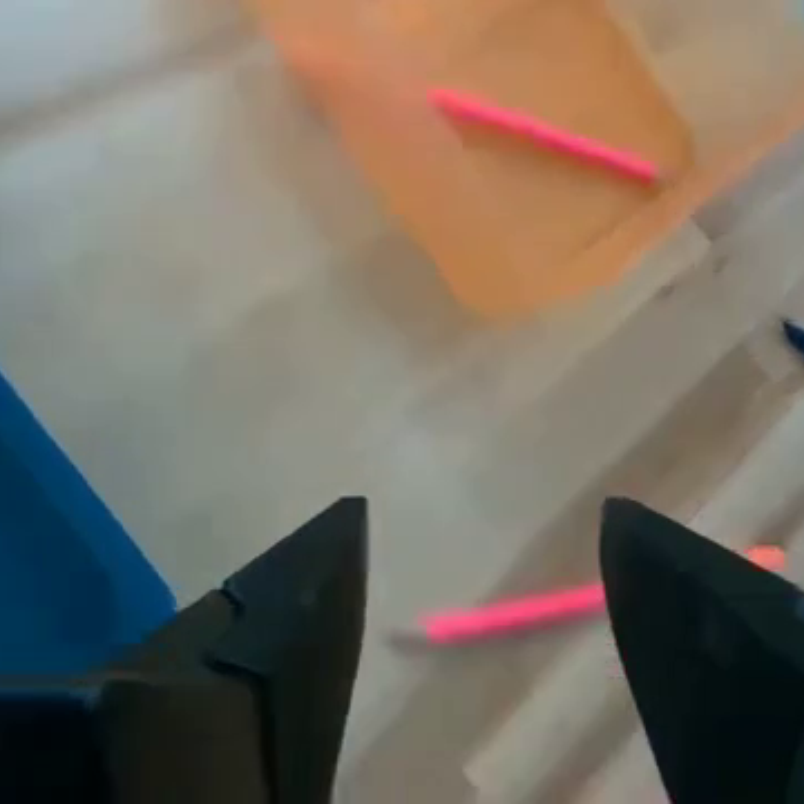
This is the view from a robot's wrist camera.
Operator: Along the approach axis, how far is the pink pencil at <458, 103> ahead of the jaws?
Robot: Around 0.238 m to go.
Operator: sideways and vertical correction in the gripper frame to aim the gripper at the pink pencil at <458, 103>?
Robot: The gripper should go 0.001 m to the right and 0.073 m up.
